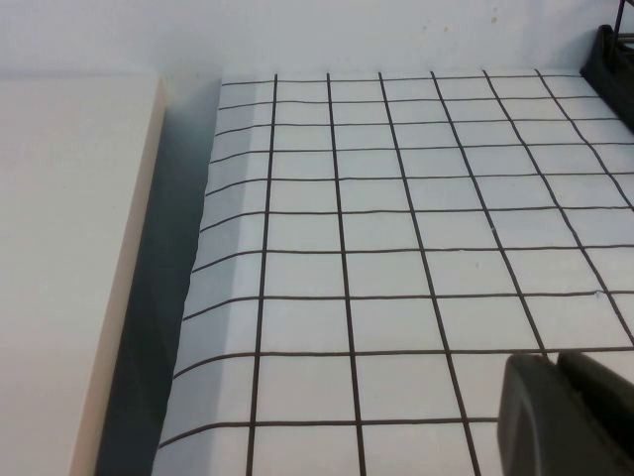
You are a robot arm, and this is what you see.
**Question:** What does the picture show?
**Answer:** A white surface marked with black grid lines, with a pale panel on the left, a dark object at the top right and part of a dark gripper at the bottom right.

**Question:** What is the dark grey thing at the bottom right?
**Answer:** part of the gripper

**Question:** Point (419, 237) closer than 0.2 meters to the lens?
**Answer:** no

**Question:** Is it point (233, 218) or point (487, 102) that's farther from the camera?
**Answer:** point (487, 102)

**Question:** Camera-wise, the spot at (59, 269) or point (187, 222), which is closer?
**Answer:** the spot at (59, 269)

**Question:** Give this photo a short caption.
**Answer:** Empty white surface with black grid

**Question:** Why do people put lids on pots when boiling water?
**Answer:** A lid keeps heat in, so the water boils faster.

